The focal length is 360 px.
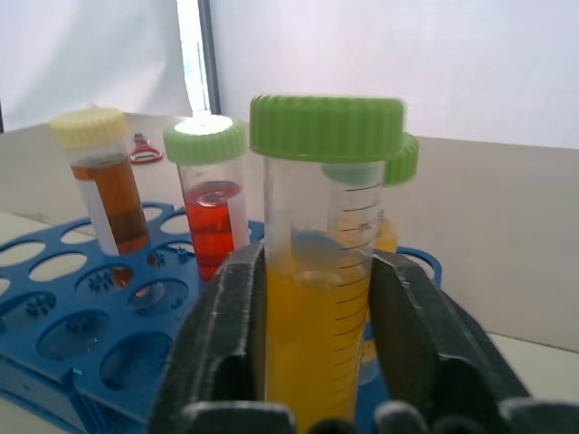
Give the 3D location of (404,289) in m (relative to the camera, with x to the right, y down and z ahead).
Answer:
(0.024, 0.015, 0.072)

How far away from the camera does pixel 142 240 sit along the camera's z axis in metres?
0.209

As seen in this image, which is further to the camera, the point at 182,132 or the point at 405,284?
the point at 182,132

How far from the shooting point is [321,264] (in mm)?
78

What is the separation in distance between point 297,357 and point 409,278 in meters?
0.034

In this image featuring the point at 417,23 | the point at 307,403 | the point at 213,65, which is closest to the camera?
the point at 307,403

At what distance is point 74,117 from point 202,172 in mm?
84

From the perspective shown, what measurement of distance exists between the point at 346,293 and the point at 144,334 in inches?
4.07

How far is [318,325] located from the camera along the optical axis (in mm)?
84

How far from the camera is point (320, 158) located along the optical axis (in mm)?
68

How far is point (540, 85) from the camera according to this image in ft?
2.163

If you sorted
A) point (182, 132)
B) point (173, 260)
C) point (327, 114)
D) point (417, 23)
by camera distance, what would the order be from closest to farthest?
point (327, 114) → point (182, 132) → point (173, 260) → point (417, 23)

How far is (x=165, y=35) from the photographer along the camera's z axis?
93.3 cm

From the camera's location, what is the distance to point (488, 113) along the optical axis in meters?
0.720

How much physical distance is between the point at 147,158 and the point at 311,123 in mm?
490

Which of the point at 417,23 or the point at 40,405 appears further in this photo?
the point at 417,23

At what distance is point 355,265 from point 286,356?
0.031 metres

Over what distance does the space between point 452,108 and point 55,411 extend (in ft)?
2.655

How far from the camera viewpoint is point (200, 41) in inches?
35.86

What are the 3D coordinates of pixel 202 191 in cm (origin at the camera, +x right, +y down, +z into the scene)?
(-3.6, -1.1, 15.7)

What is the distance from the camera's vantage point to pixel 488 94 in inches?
27.80

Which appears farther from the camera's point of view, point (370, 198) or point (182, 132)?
point (182, 132)

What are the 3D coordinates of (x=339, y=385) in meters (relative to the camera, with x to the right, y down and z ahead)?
(0.014, 0.044, 0.093)
